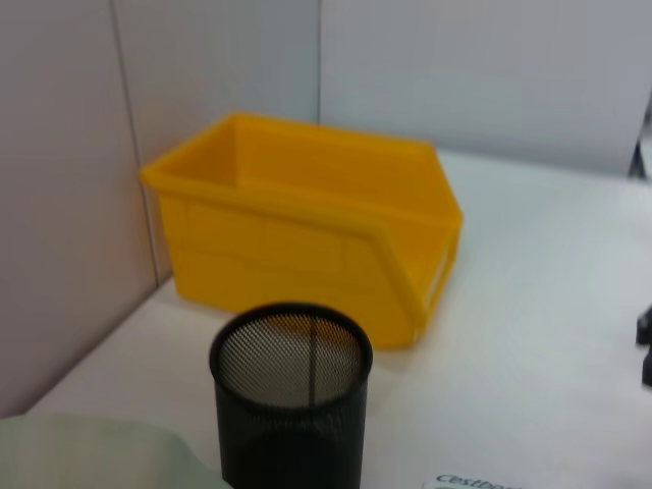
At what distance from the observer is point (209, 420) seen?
1.356ft

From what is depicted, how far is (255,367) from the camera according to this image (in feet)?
1.153

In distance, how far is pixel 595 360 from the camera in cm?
46.7

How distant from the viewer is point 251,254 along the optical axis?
45.5cm

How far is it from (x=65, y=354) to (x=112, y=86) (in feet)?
0.633

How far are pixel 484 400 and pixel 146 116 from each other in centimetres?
32.4

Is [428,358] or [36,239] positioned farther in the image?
[428,358]

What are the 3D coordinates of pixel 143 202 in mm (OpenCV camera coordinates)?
(-140, -36, 496)

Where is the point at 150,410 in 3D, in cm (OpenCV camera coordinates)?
(-11.3, 10.9, 41.9)

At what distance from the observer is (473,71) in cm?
75.1

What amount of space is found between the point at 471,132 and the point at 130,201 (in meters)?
0.471

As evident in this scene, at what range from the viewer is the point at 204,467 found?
1.011ft

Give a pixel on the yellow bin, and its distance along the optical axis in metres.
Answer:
(307,225), 0.420 metres

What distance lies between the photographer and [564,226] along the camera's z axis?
0.633 m

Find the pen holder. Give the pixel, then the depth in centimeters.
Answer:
(290, 391), 36.8 centimeters

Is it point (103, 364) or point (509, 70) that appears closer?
point (103, 364)

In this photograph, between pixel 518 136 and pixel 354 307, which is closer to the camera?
pixel 354 307

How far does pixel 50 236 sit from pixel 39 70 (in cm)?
10.5

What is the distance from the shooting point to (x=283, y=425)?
285 mm
